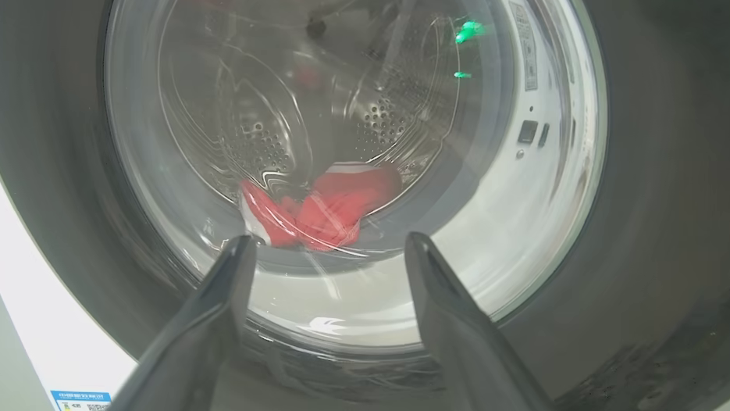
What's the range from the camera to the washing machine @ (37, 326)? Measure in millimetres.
355 mm

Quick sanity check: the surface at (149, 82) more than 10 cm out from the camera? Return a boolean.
true

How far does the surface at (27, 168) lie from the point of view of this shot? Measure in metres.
0.250 m

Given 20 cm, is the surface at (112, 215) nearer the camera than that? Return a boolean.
false

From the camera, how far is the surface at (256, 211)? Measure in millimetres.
391 mm

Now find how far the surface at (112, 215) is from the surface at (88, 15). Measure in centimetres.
14.7 cm

